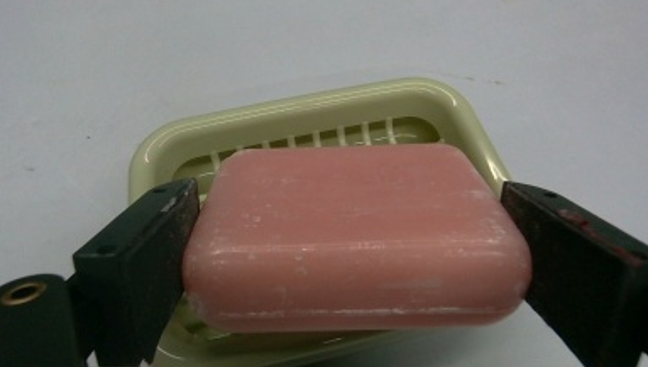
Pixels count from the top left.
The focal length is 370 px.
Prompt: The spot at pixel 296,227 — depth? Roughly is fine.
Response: 0.07 metres

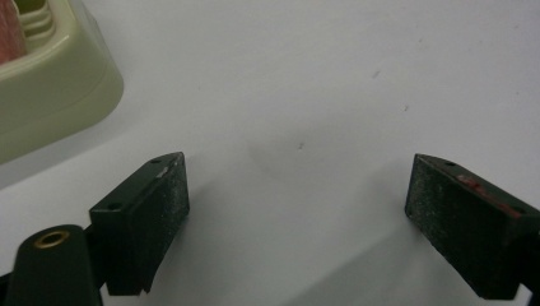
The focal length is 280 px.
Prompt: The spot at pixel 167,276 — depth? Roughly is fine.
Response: 0.09 metres

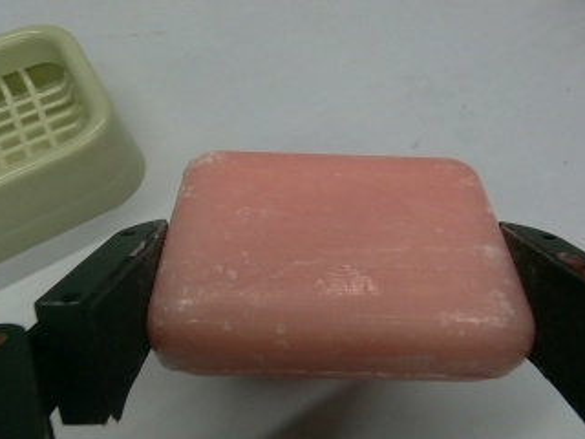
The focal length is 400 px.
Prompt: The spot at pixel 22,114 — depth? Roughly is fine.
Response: 0.16 metres

